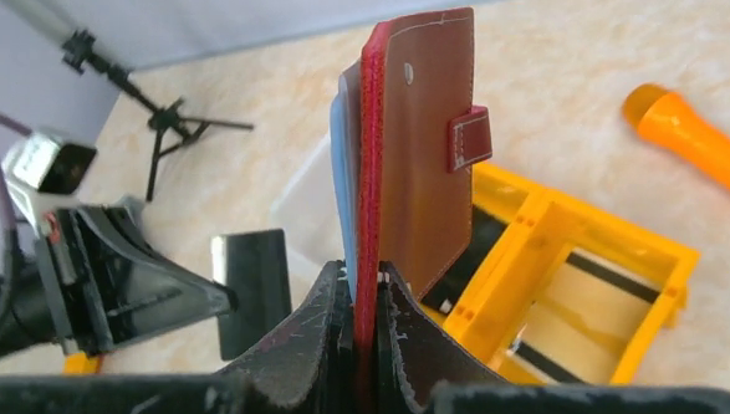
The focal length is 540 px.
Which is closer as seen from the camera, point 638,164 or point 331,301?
point 331,301

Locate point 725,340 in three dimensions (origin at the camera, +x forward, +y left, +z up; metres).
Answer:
(0.396, -0.272, -0.100)

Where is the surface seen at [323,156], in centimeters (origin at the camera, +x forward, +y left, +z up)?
(57.4, 4.3, 5.4)

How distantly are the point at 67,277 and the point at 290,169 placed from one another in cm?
36.4

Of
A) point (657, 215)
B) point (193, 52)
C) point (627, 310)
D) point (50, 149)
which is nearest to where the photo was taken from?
point (50, 149)

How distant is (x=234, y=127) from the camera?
2.547 ft

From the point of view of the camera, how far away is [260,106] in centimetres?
77.4

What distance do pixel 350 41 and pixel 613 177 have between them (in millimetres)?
417

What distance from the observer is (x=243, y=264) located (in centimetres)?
36.7

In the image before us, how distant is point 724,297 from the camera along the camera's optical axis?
1.343 ft

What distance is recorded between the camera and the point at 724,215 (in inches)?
17.18

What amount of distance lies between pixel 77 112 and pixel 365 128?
39.73 inches

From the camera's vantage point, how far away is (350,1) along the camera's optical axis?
76.7cm

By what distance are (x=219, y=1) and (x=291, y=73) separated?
0.175 metres

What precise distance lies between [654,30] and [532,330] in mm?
343

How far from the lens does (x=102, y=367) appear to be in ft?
2.189

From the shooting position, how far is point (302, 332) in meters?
0.093

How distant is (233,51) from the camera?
902 mm

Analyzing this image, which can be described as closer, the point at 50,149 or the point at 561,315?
the point at 50,149

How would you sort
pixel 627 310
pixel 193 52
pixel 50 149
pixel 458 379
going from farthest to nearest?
1. pixel 193 52
2. pixel 627 310
3. pixel 50 149
4. pixel 458 379

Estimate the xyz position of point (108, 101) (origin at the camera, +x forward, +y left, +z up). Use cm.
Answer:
(101.8, 48.3, 20.0)

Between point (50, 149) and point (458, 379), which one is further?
point (50, 149)

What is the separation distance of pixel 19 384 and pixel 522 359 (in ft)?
1.500
